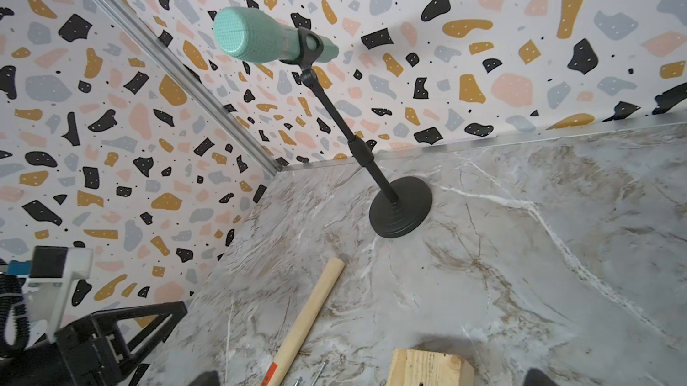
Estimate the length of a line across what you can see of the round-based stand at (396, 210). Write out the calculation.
Actual size: about 11.1 cm
Endpoints: (373, 227), (428, 187)
Apparent size = sqrt((428 - 373)^2 + (227 - 187)^2) = 68 px
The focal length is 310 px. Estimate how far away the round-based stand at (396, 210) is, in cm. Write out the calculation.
Distance from the camera = focal length * actual size / apparent size = 310 * 11.1 / 68 = 50.6 cm
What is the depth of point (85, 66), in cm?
63.9
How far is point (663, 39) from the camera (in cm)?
34.7
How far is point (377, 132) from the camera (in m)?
0.663
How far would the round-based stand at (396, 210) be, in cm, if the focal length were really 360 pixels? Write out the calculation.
Distance from the camera = focal length * actual size / apparent size = 360 * 11.1 / 68 = 58.8 cm
